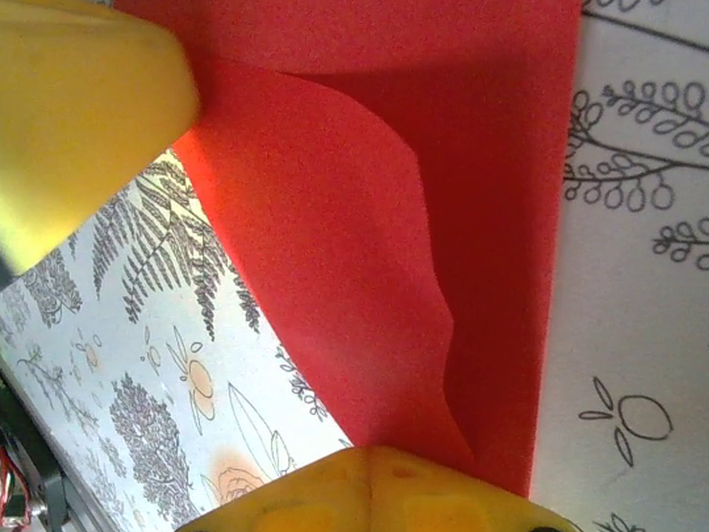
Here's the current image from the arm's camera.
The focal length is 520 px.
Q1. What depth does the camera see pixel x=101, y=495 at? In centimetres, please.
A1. 23.9 cm

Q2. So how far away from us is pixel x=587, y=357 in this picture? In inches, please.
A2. 2.4 in

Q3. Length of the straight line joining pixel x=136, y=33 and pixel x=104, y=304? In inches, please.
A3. 4.3 in

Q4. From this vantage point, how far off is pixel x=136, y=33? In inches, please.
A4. 3.1 in

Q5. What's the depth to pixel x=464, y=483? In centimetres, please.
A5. 7.3 cm

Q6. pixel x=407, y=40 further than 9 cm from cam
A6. no

